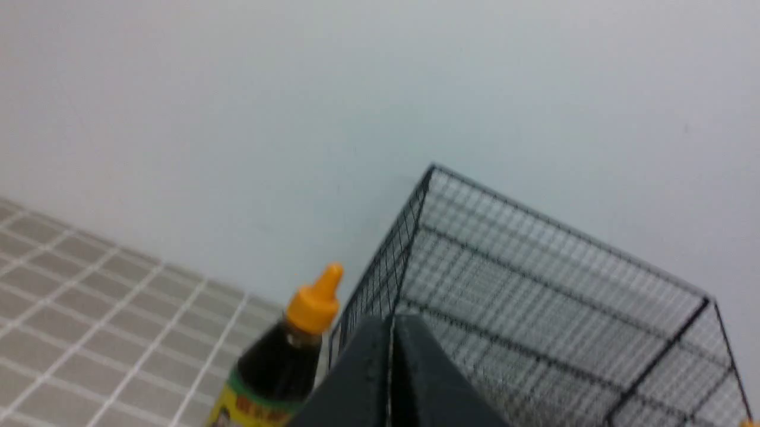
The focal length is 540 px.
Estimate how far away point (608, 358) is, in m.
0.66
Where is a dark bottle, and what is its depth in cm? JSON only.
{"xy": [270, 381], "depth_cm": 35.3}
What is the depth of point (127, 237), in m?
0.60
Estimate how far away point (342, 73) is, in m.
0.53
